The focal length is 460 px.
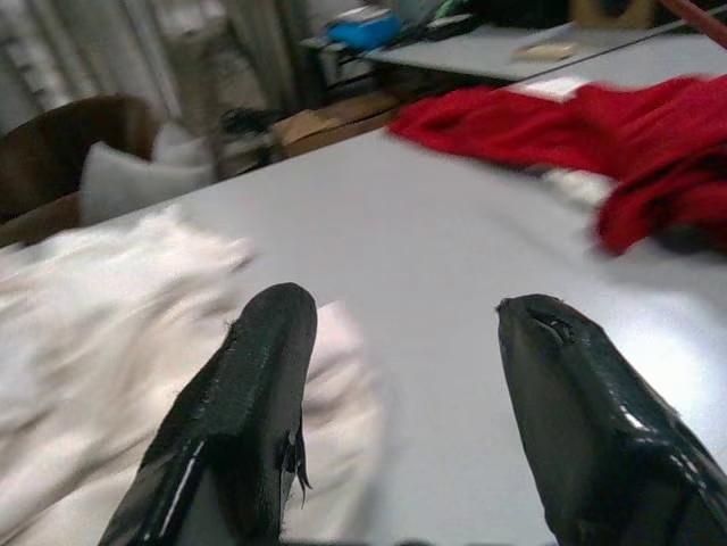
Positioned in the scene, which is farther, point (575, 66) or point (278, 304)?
point (575, 66)

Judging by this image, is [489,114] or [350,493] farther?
[489,114]

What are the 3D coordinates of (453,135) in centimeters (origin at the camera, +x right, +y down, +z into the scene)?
(11.3, -18.1, 60.3)

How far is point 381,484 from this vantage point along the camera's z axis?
25.1 centimetres

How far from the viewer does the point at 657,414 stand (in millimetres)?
61

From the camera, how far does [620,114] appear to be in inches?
17.24

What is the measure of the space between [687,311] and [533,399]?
285 mm

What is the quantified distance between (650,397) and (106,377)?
0.827ft

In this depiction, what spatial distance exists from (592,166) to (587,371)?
1.410 ft

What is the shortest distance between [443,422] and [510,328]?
0.641ft

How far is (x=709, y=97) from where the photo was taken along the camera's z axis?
0.34 meters

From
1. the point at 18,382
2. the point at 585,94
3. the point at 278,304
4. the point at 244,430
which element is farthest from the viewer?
the point at 585,94

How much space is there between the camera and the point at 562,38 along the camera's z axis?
1.00m

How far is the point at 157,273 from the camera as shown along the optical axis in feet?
0.94

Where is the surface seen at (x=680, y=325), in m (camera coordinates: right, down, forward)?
(0.202, 0.033, 0.294)

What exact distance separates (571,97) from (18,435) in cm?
54.0

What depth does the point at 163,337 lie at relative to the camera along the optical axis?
0.26m

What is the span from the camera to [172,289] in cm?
28.2

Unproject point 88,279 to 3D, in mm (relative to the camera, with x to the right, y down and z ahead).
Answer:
(-167, 3, 274)

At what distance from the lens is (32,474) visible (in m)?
0.22

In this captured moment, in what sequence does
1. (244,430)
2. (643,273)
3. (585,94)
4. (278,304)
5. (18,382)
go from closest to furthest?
(244,430), (278,304), (18,382), (643,273), (585,94)

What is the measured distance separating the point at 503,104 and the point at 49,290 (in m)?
0.50

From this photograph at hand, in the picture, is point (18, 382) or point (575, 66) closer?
point (18, 382)
